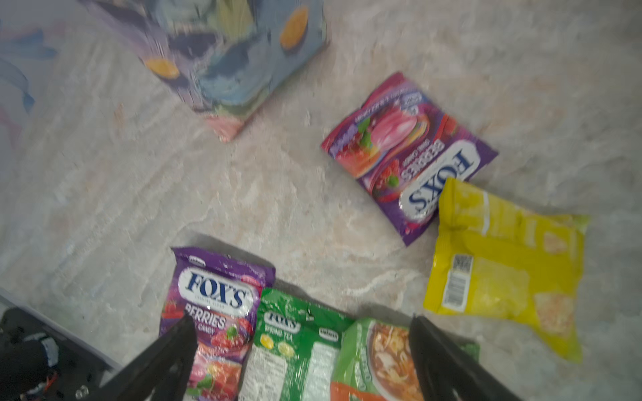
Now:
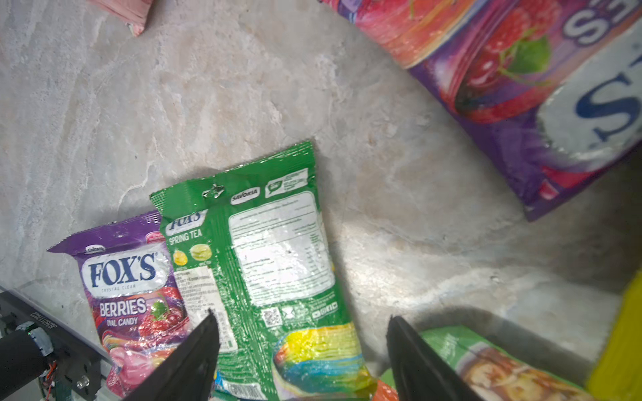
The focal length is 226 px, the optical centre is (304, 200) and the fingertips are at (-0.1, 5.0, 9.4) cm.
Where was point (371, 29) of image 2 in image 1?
[340, 162]
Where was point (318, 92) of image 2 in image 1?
[316, 182]
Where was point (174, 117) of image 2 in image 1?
[234, 183]
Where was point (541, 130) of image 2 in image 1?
[400, 206]
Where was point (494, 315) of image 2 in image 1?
[398, 296]
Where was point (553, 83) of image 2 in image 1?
[400, 191]
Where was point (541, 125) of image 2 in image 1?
[400, 205]
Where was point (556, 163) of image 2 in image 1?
[408, 219]
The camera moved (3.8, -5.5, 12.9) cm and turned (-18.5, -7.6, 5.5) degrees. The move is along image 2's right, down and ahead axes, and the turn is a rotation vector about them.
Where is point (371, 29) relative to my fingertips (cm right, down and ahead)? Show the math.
In image 1: (340, 162)
Lens distortion: small, but non-square pixels can throw off triangulation
Depth by eye ≈ 10.9 cm
Right of the camera ≈ 3.3 cm
Down from the camera ≈ -7.8 cm
Offset = (right, down, depth) - fingertips = (3.3, -7.8, 10.9) - (-0.1, 5.0, 9.4) = (3.4, -12.8, 1.5) cm
If I closed now, would that point be between the fingertips? no
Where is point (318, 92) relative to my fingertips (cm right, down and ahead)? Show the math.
In image 1: (316, 182)
Lens distortion: small
Corrected for the turn = (316, 182) rotated by (18.5, 7.6, -5.5) degrees = (343, 100)
Shift in x = 343 - 318 = 25 px
Pixels from centre = 343 - 304 = 39 px
Depth = (focal length * move right - pixels from centre * move ahead) / shift = (226 * 3.8 - 39 * 12.9) / 25 = (858.8 - 503.1) / 25 = 355.7 / 25 = 14.2 cm
Right of the camera ≈ 0.9 cm
Down from the camera ≈ -6.4 cm
Offset = (right, down, depth) - fingertips = (0.9, -6.4, 14.2) - (-0.1, 5.0, 9.4) = (1.0, -11.4, 4.8) cm
If I closed now, would that point be between the fingertips? no
